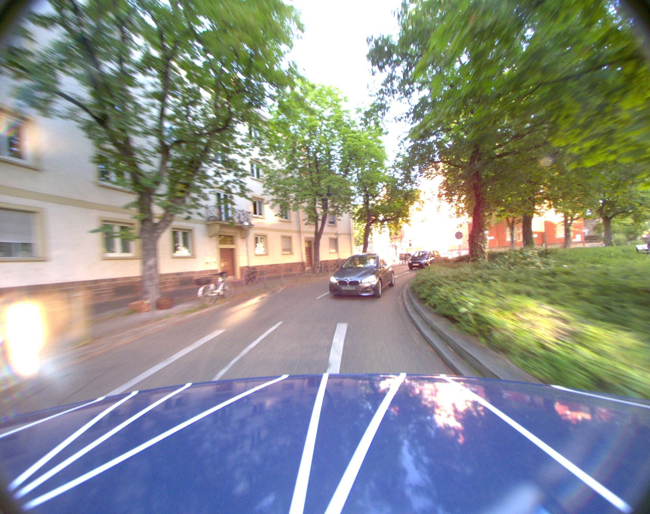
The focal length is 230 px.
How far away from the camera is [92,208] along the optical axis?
9.06m

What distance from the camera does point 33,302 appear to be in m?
7.36

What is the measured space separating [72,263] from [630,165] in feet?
47.2

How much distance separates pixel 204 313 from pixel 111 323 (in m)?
2.35

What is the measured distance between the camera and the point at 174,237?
1299cm

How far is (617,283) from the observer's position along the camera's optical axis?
14.1 feet

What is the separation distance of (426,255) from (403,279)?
27.1 ft

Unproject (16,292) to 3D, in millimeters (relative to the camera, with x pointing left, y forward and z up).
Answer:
(9497, 7006, -1005)

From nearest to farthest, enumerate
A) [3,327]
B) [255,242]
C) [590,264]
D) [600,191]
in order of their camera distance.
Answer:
[3,327] < [590,264] < [600,191] < [255,242]

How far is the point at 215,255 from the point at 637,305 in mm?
16450

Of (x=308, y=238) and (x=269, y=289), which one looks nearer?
(x=269, y=289)

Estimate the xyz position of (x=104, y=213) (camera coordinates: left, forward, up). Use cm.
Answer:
(916, 943, 188)

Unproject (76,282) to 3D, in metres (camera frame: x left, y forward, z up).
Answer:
(9.29, 8.48, -0.84)

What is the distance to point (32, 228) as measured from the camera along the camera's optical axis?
753cm

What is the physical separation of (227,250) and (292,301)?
9246 mm

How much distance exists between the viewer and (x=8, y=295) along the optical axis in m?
6.83

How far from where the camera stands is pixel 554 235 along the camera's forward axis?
3380 cm

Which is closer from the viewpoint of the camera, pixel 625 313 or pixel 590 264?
pixel 625 313

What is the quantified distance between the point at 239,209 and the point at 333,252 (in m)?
11.8

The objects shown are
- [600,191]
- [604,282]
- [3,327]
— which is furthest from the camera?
[600,191]

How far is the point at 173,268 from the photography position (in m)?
12.2

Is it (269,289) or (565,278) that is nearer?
(565,278)

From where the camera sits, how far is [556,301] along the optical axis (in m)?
3.94
